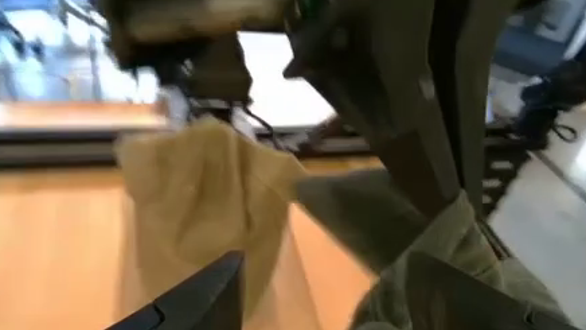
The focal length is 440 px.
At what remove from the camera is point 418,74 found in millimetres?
136

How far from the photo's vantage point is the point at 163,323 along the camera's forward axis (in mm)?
63

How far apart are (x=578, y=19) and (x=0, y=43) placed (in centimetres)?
328.0

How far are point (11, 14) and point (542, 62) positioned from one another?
10.604 feet

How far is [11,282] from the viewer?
0.45 m

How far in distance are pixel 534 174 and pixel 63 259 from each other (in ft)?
8.54

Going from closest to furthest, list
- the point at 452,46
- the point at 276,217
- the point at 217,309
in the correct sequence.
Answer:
the point at 217,309 → the point at 452,46 → the point at 276,217

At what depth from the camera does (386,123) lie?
14.7 cm

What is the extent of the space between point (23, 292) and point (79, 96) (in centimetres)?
211.2

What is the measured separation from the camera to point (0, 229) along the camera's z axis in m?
0.50

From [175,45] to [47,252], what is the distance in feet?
1.47

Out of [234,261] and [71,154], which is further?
[71,154]

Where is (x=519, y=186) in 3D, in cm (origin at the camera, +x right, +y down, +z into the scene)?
(123.5, 11.9, 237.3)

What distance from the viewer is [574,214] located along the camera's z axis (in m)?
2.25

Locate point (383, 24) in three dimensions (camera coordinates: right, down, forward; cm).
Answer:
(2.6, -4.0, 12.8)

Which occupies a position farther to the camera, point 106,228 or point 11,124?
point 11,124

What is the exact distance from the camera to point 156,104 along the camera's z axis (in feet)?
2.47

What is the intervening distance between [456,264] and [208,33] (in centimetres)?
10.4

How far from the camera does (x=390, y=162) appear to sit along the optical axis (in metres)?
0.15

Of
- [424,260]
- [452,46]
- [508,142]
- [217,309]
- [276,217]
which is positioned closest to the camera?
[217,309]

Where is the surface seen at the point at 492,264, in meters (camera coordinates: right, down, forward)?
(0.064, 0.032, 0.139)

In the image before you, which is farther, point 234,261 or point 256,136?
point 256,136

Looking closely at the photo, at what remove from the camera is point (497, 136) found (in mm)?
844
